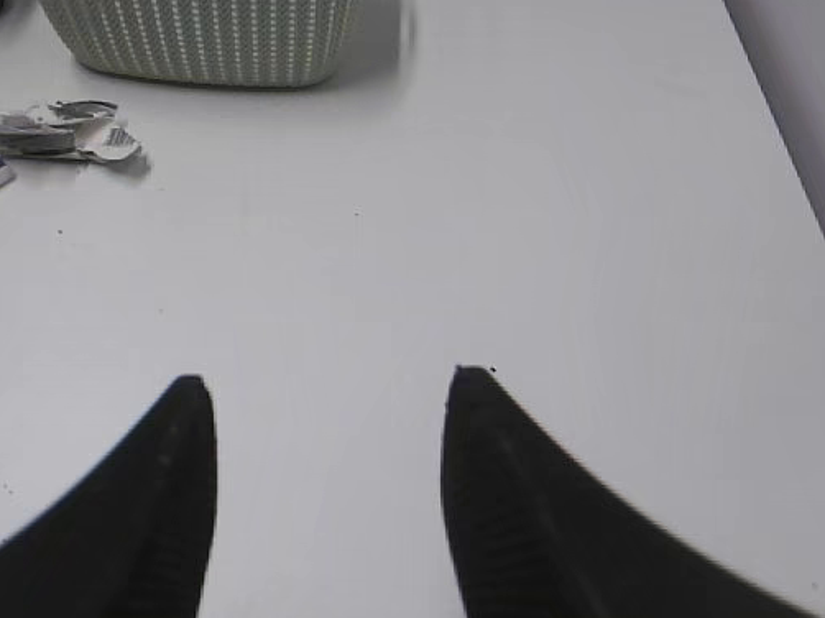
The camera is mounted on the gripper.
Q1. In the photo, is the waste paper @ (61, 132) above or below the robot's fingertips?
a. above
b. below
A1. a.

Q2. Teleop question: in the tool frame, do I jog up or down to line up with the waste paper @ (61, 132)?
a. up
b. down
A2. b.

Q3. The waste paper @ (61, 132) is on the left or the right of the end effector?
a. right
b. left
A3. b.

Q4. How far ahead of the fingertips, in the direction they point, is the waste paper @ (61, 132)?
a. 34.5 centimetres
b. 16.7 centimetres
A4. a.

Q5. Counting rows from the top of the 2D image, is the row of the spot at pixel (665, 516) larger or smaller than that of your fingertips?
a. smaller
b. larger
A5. b.

